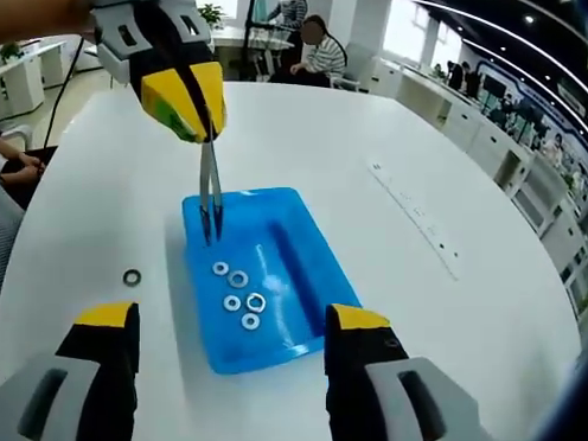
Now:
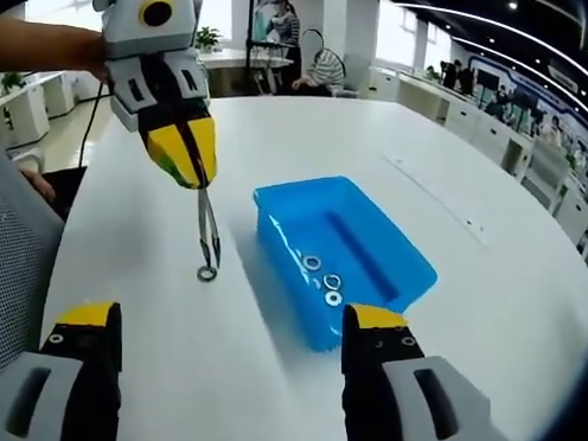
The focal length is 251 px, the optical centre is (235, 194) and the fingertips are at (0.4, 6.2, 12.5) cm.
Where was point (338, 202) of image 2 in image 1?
[283, 213]
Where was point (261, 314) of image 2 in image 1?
[175, 332]
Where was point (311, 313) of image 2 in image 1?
[216, 336]
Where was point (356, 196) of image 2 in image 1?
[299, 208]
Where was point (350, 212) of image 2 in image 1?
[292, 225]
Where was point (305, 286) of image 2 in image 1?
[218, 306]
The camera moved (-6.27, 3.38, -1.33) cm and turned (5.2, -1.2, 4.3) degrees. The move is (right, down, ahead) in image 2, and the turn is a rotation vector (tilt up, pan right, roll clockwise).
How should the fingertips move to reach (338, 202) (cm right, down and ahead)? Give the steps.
In image 1: (283, 213)
Lens distortion: too large to triangulate
Depth by eye ≈ 28.8 cm
Right of the camera ≈ 12.6 cm
Down from the camera ≈ 0.9 cm
From the fingertips = (right, down, depth) − fingertips = (12.6, 0.9, 28.8) − (0.4, 6.2, 12.5) = (12.2, -5.3, 16.3) cm
Would the fingertips close on that exact spot? no
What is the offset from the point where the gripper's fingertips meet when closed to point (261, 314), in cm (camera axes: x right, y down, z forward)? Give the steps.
In image 1: (175, 332)
Lens distortion: too large to triangulate
Depth by eye ≈ 19.7 cm
Right of the camera ≈ 2.3 cm
Down from the camera ≈ 10.3 cm
From the fingertips = (right, down, depth) − fingertips = (2.3, 10.3, 19.7) − (0.4, 6.2, 12.5) = (1.9, 4.1, 7.2) cm
Would the fingertips close on that exact spot? no
